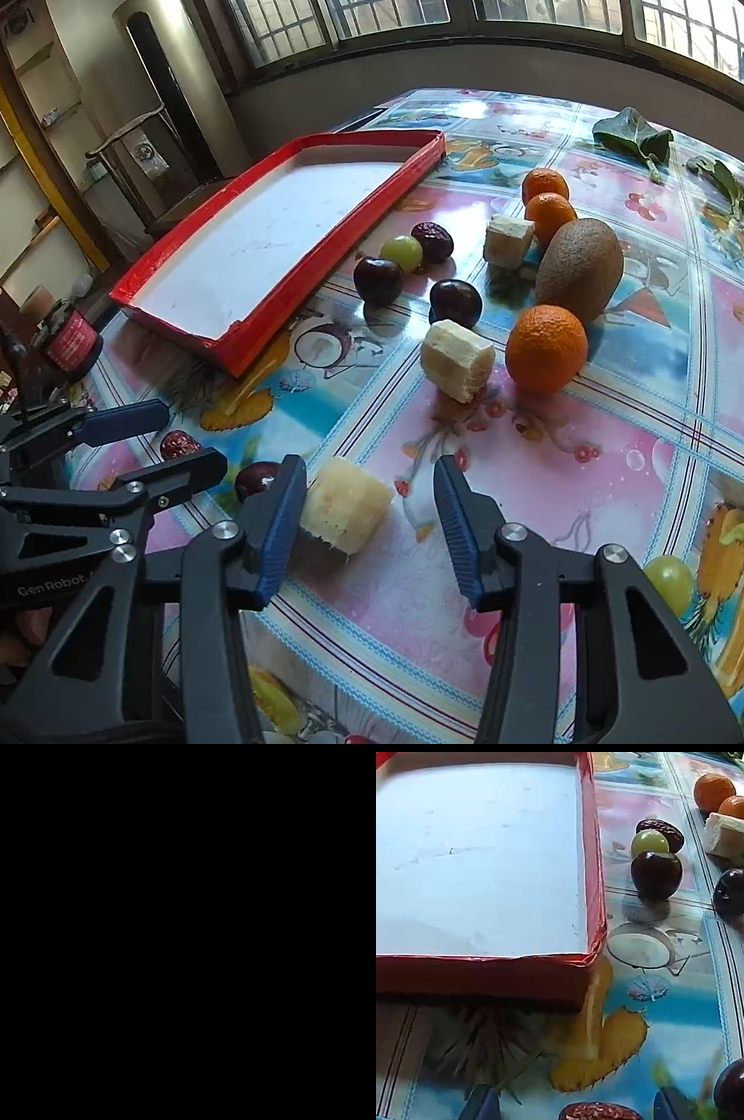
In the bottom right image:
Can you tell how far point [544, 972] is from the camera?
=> The photo places point [544, 972] at a depth of 12.1 cm.
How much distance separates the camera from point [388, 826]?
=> In this image, the depth of point [388, 826] is roughly 23.1 cm.
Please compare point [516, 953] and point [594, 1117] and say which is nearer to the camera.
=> Comparing point [516, 953] with point [594, 1117], the nearer to the camera is point [594, 1117].
